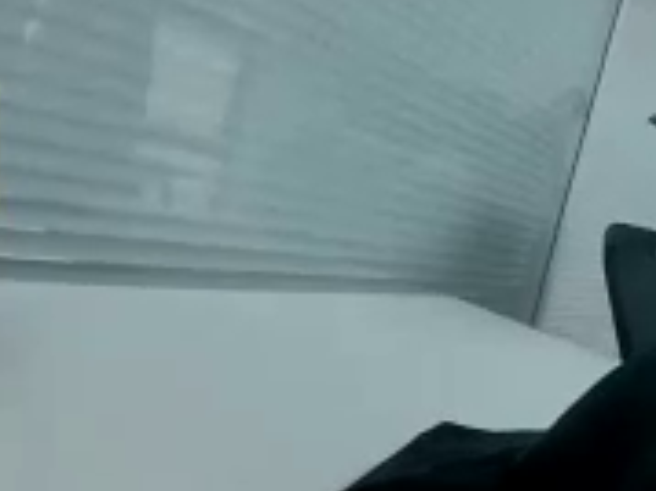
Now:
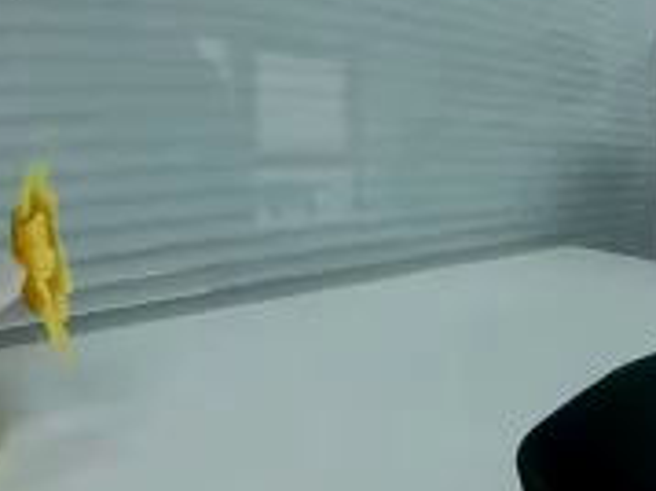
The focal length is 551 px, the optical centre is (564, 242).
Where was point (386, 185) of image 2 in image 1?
[275, 192]
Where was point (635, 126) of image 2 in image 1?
[528, 193]
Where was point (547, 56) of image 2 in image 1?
[461, 105]
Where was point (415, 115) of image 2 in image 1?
[322, 129]
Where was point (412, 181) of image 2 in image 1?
[301, 195]
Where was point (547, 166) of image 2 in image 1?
[434, 212]
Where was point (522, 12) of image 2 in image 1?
[449, 57]
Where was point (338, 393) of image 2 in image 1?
[203, 409]
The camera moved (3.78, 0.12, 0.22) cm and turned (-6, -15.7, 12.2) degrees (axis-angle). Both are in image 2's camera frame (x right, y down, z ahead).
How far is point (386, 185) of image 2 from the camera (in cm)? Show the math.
Match in image 1: (275, 192)
Lens distortion: too large to triangulate
Depth by eye ≈ 57.5 cm
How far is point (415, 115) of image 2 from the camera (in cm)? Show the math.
Match in image 1: (322, 129)
Lens distortion: too large to triangulate
Depth by eye ≈ 59.2 cm
